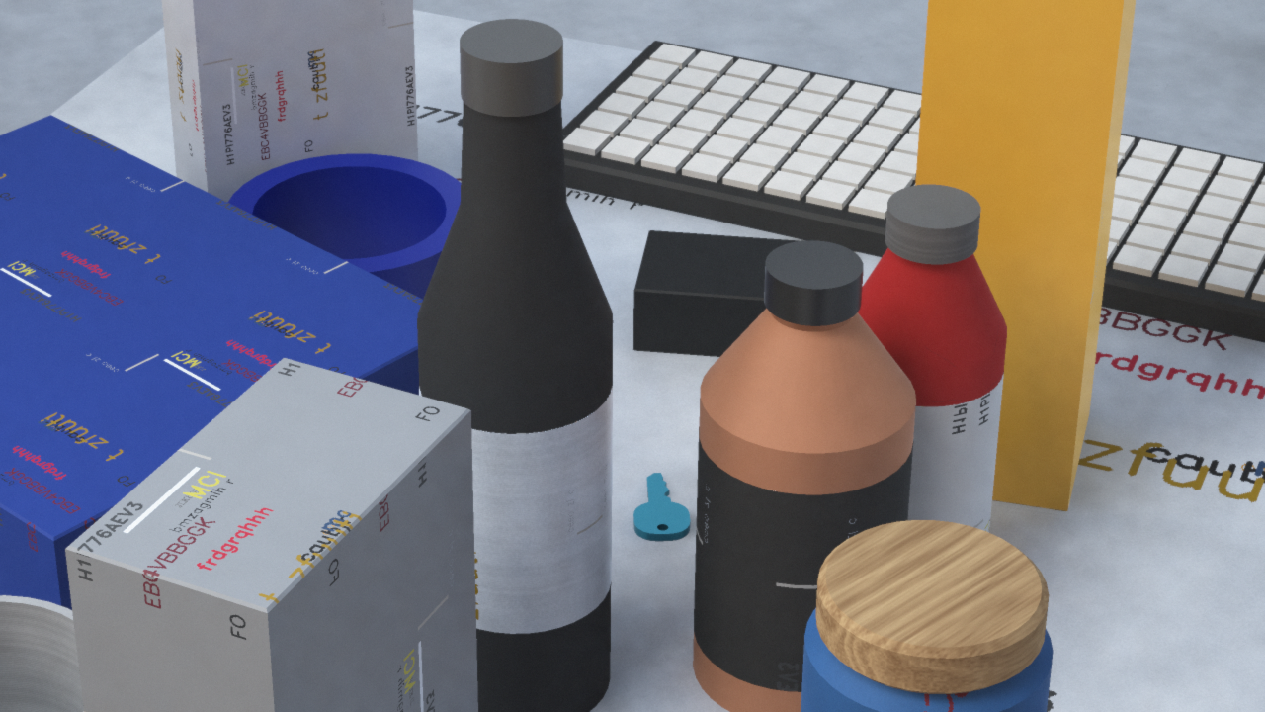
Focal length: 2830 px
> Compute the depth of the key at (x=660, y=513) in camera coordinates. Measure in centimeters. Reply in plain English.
Along the camera's viewing axis, the key at (x=660, y=513) is 101.4 cm out.
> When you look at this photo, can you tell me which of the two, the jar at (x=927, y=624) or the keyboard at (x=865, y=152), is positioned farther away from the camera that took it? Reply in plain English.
As for the jar at (x=927, y=624) and the keyboard at (x=865, y=152), the farther away is the keyboard.
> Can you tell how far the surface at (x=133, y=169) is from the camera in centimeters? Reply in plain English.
The depth of the surface at (x=133, y=169) is 106.9 cm.
